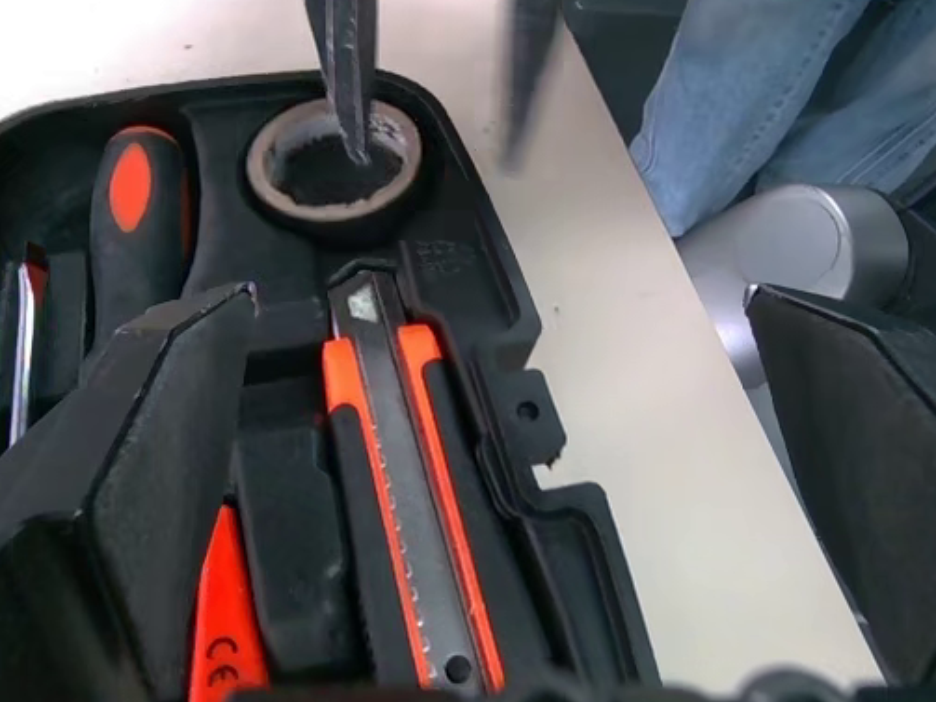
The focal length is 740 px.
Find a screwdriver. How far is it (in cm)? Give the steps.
Location: (140, 215)
Endpoints: (90, 240), (190, 240)
Size in pixels = 190 - 90 = 100 px
Actual size ≈ 2.5 cm
Distance = focal length · actual size / size in pixels = 740 · 2.5 / 100 = 18.5 cm
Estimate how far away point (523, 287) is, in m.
0.18
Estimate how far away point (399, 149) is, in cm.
21.4
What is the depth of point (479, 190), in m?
0.20
